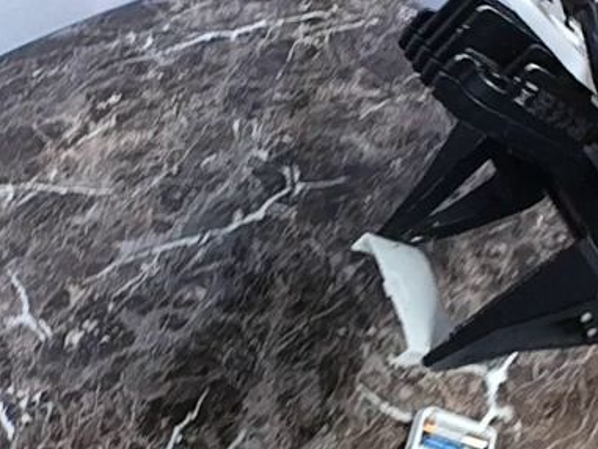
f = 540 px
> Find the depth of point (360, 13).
about 670 mm
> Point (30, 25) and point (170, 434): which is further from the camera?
point (30, 25)
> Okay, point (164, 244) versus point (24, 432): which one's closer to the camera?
point (24, 432)
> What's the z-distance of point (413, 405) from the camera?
about 332 mm
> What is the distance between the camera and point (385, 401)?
about 333 mm
